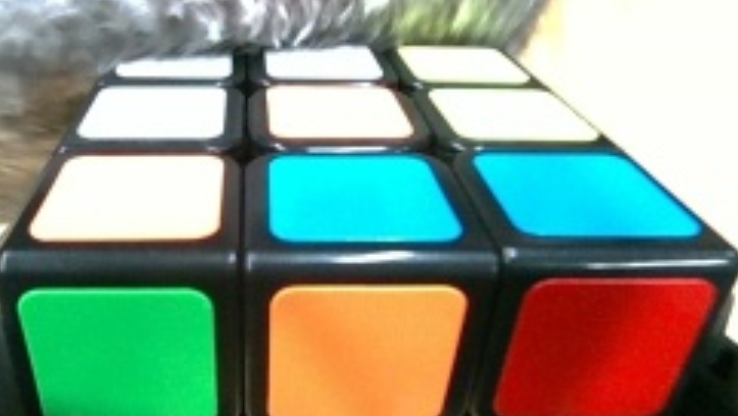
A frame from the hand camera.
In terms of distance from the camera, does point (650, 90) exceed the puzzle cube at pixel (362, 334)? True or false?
true
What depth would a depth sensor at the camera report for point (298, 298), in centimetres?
6.0
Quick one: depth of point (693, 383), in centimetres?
7.4
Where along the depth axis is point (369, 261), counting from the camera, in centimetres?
6.0
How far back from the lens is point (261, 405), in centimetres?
6.6
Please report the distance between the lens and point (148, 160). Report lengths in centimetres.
7.0
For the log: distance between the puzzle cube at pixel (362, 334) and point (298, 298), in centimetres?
0.8
